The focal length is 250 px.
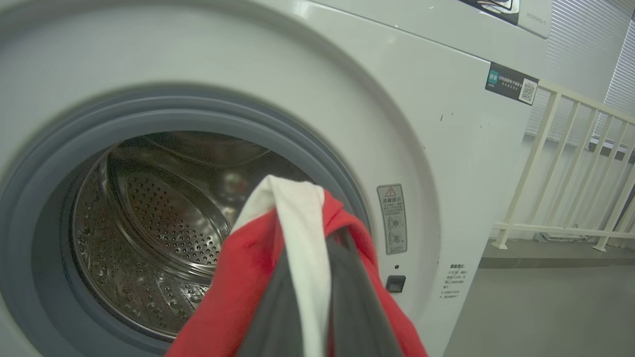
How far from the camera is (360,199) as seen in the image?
241 mm

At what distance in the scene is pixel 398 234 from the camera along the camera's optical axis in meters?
0.264

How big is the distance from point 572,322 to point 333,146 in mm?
1468

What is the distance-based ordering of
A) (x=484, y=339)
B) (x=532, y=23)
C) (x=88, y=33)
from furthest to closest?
(x=484, y=339), (x=532, y=23), (x=88, y=33)

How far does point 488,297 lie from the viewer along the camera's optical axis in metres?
1.087

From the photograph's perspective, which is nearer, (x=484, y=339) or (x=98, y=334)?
(x=98, y=334)

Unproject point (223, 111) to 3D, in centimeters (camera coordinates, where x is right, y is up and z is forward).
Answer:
(-7.0, 5.0, 18.4)

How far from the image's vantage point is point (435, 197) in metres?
0.242

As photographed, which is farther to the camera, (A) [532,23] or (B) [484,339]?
(B) [484,339]

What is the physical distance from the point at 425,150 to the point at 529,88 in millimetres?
135

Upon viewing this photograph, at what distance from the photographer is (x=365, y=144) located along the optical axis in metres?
0.222

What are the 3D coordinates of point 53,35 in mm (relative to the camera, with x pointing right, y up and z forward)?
(-168, 91, 144)

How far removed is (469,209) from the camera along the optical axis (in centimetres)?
25.7

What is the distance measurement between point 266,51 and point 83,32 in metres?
0.117

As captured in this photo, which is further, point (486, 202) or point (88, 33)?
point (486, 202)

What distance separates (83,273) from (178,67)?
0.871 ft

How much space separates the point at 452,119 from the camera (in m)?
0.221

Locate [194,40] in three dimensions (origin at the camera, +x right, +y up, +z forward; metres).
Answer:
(-0.084, 0.095, 0.164)

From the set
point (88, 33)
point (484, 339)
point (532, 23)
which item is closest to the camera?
point (88, 33)

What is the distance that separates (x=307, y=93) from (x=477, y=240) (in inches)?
9.62

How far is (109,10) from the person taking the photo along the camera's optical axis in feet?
0.480

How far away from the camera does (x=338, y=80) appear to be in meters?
0.195

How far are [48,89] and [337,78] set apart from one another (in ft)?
0.659
